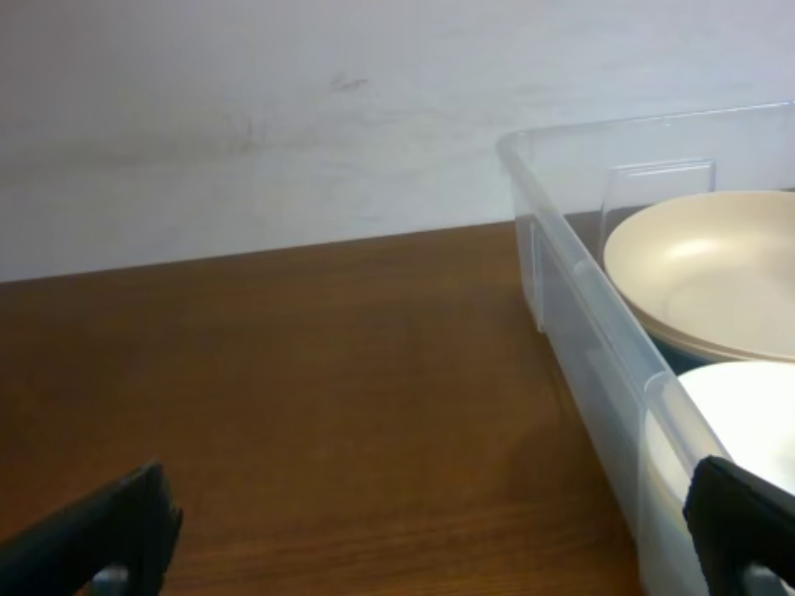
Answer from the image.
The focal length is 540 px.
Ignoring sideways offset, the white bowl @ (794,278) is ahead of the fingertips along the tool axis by 28.8 centimetres.
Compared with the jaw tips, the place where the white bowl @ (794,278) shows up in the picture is higher.
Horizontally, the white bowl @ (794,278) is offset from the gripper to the right.
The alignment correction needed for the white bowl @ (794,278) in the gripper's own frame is 26.2 centimetres right and 8.6 centimetres down.
